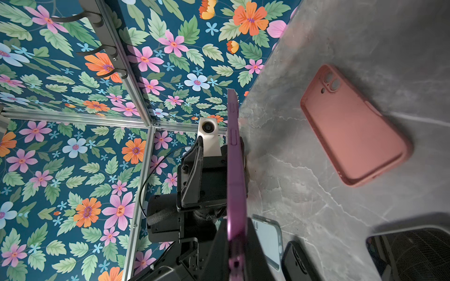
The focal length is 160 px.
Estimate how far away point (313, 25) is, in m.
0.266
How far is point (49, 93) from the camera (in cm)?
57.5
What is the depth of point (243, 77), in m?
0.539
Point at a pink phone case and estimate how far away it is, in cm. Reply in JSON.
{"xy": [366, 147], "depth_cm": 17.3}
